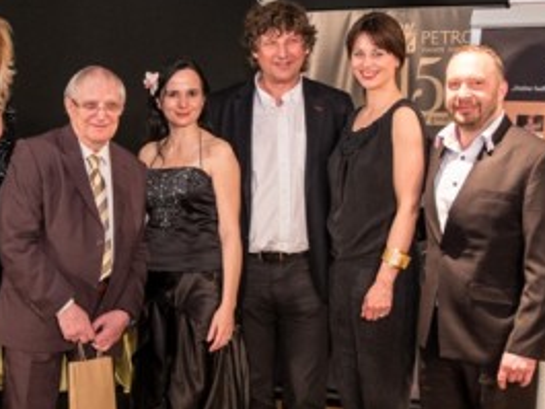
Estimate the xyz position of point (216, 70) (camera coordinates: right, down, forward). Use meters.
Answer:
(-0.29, -0.71, 5.10)

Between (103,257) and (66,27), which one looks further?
(66,27)

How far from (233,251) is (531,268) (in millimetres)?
854

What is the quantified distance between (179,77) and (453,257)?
929mm

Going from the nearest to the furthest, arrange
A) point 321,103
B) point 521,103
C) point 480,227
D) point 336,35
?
1. point 480,227
2. point 321,103
3. point 521,103
4. point 336,35

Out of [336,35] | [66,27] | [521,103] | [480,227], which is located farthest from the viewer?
[66,27]

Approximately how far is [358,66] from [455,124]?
38 cm

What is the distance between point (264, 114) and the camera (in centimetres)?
293

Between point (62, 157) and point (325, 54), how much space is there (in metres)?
2.27

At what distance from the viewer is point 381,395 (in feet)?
9.30

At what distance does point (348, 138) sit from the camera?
112 inches

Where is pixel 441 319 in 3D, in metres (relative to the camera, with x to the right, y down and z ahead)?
(0.45, 0.30, 2.56)

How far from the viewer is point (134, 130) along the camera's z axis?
214 inches

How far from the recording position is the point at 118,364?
3228 millimetres

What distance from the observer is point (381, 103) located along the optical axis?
2.81 metres

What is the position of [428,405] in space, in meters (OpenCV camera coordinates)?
(0.43, 0.56, 2.70)

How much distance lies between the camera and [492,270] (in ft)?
8.16

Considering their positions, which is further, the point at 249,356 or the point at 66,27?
the point at 66,27

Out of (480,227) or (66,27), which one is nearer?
(480,227)

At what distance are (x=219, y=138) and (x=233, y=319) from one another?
533mm

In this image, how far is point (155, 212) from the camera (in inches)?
111

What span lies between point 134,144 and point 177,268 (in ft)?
9.11

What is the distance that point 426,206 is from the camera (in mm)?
2631
